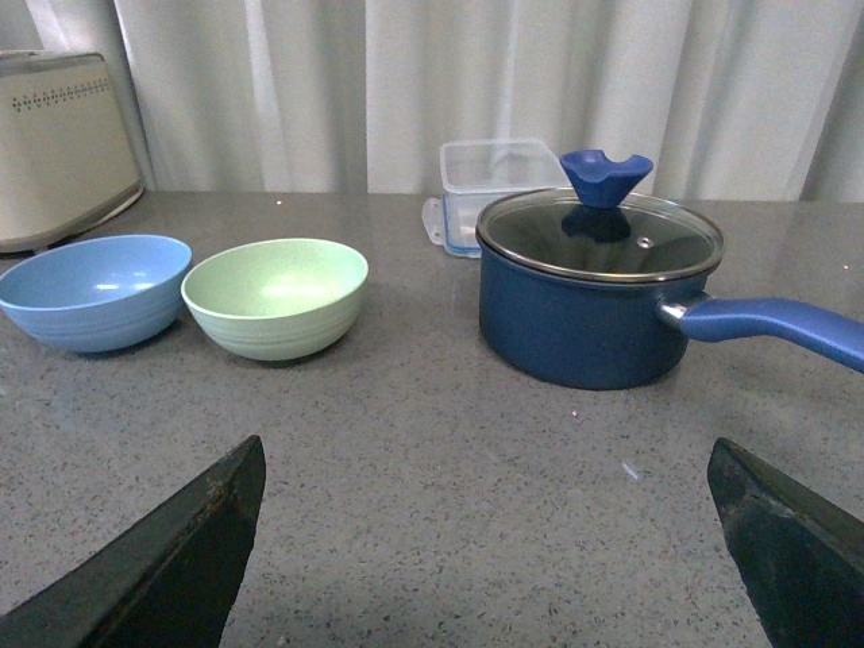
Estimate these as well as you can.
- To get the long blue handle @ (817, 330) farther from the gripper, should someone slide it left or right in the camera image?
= right
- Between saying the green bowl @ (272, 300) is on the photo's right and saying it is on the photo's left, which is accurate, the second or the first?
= the second
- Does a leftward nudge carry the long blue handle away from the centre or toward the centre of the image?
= toward the centre
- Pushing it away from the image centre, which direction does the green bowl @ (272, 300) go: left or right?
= left
